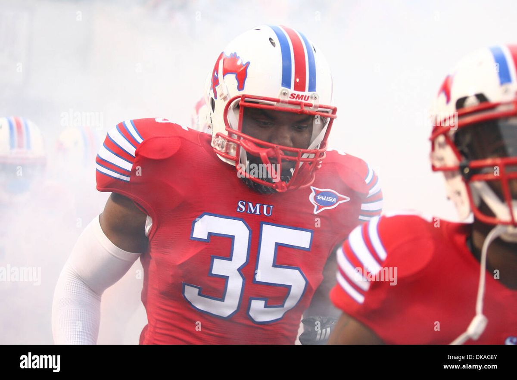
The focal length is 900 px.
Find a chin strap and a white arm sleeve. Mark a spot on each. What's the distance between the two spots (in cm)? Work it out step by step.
Chin strap: pixel (479, 316), depth ≈ 131.4 cm
White arm sleeve: pixel (87, 285), depth ≈ 187.3 cm
Offset across the image ≈ 67.8 cm
Depth offset = 187.3 - 131.4 = 55.9 cm
Total distance = √(offset across the image² + depth offset²) = √(67.8² + 55.9²) = 87.9 cm
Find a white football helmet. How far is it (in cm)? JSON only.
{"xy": [275, 88], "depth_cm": 172.6}
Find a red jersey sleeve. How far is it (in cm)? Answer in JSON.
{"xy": [383, 274], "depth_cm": 135.2}
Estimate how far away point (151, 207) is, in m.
1.73
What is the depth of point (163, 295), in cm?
175.7
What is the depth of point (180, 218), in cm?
172.7
